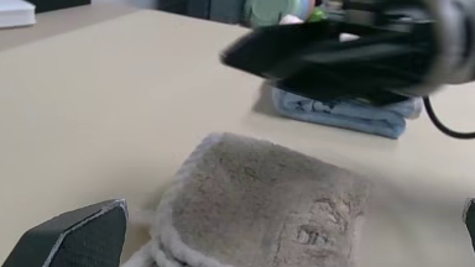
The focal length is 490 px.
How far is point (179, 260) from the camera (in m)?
0.249
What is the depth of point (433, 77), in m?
0.250
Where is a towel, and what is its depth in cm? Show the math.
Location: (384, 121)
Edge pixels: (274, 108), (409, 119)
Size in pixels = √((409 - 274)² + (119 - 108)²) = 135 px
Physical size ≈ 13.4 cm
Depth = focal length × physical size / size in pixels = 490 × 13.4 / 135 = 48.6 cm
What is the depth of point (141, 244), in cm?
26.8
